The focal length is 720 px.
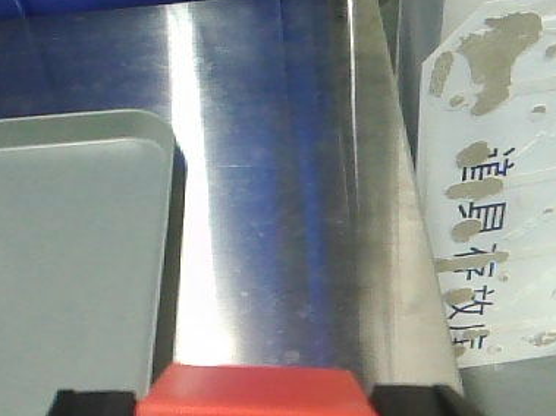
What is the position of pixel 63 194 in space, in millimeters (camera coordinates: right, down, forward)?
(-122, -8, 410)

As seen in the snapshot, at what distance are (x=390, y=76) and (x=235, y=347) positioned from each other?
8.65 inches

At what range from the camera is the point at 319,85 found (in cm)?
46.9

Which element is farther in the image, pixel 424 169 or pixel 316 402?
pixel 424 169

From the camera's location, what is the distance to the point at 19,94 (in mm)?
495

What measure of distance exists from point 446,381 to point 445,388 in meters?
0.216

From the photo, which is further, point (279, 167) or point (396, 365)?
point (279, 167)

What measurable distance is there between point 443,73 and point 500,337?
0.519 metres

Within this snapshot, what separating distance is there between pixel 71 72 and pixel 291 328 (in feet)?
0.894

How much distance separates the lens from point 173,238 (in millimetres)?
385

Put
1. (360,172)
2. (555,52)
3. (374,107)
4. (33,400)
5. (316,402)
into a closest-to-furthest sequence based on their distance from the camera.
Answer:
(316,402) < (33,400) < (360,172) < (374,107) < (555,52)

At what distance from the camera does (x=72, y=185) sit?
41.5 cm

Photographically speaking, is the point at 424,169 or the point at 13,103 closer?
the point at 13,103

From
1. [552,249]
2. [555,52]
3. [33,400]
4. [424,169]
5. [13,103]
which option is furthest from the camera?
[552,249]

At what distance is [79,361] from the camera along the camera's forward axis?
0.330 m

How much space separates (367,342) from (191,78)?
238 millimetres

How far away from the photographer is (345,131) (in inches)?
17.13

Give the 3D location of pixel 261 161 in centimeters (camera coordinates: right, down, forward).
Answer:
(-1.0, -2.7, 42.2)

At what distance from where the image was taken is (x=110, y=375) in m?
0.325

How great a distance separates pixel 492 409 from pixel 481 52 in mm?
614

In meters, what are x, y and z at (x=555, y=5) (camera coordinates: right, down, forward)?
(0.288, -0.211, 0.785)

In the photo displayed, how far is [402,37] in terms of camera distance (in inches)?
33.09

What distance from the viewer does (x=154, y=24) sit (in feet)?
1.779
